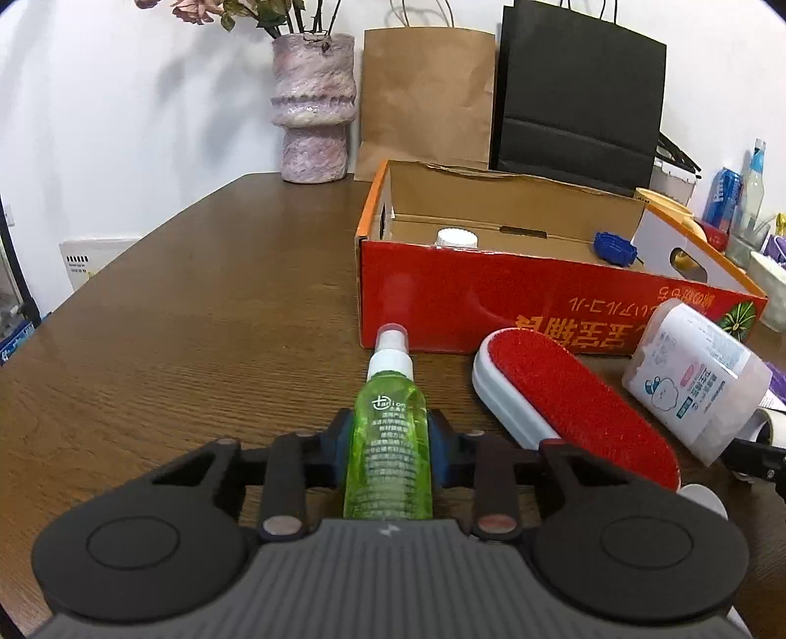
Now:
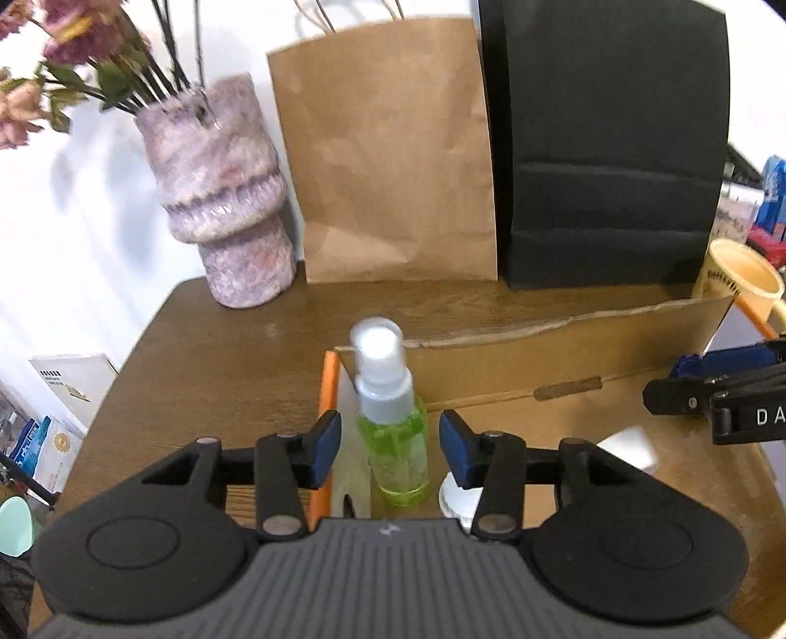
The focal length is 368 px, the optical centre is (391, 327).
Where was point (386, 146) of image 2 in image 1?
[428, 98]
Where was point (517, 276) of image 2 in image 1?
hidden
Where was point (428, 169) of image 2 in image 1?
[451, 117]
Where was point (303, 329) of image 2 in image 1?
[350, 193]
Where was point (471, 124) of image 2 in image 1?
[483, 95]
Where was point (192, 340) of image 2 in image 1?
[263, 192]
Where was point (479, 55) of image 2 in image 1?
[495, 57]
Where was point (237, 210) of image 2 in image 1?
[328, 110]
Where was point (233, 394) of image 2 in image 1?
[297, 209]
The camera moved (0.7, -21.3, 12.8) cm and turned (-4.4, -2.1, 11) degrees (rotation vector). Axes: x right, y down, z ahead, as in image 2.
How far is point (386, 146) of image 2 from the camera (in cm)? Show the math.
Match in image 1: (428, 98)
Lens distortion: too large to triangulate
Estimated depth ≈ 31.4 cm
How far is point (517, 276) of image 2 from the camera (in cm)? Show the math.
Match in image 1: hidden, so can't triangulate
Estimated depth ≈ 34.7 cm
